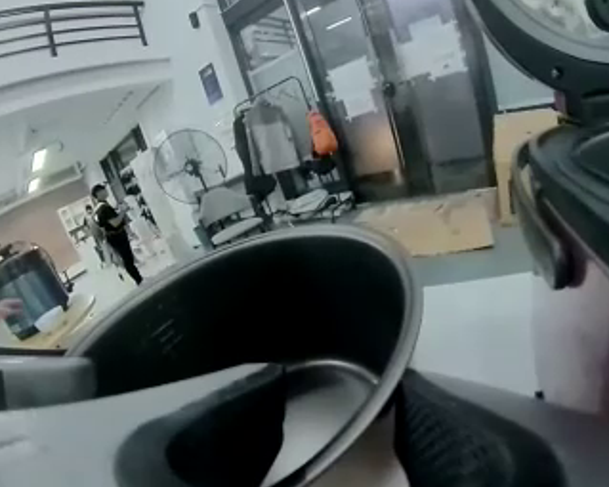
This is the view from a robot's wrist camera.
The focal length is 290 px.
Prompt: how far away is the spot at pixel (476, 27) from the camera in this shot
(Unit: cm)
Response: Close to 175.5 centimetres.

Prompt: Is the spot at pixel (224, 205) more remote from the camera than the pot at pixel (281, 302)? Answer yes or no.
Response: Yes.

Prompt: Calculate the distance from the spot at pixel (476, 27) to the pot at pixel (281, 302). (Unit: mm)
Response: The distance is about 2778 millimetres.

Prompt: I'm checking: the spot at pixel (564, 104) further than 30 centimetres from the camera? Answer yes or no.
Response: No.

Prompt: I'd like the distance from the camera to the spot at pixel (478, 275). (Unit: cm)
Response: The camera is 139.5 centimetres from the spot at pixel (478, 275).

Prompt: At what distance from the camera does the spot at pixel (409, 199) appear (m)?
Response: Estimated at 2.759 metres.

